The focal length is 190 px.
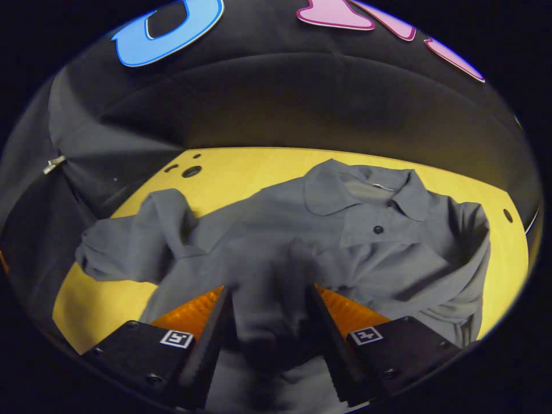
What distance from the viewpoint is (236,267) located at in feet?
0.670

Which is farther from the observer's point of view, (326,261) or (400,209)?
(400,209)

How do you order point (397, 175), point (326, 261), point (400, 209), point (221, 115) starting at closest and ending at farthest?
point (326, 261)
point (400, 209)
point (397, 175)
point (221, 115)

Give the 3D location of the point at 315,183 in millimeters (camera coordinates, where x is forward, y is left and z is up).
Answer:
(314, -69, 47)

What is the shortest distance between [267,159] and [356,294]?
0.339 meters

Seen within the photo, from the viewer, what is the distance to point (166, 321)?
70 millimetres

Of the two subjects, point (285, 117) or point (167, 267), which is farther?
point (285, 117)

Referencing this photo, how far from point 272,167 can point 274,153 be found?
6.4cm

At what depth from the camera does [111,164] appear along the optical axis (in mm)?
356

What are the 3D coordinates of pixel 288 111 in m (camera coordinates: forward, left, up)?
(0.319, -0.027, 0.213)

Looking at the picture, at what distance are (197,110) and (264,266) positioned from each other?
14.61 inches

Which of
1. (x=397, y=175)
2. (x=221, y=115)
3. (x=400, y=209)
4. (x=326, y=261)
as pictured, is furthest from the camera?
(x=221, y=115)

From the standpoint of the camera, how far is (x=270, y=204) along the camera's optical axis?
0.286 metres

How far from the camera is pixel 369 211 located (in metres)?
0.253

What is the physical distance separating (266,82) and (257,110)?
79 mm

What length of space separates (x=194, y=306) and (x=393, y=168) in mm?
415

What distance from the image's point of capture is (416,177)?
0.281 m

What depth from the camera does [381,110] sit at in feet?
0.841

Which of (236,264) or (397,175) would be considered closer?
(236,264)

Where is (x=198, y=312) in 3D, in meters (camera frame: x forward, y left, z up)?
(0.089, 0.047, -0.074)

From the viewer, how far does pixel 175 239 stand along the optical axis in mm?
203

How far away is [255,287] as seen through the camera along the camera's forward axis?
0.593 feet

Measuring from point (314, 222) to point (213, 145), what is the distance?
0.359m
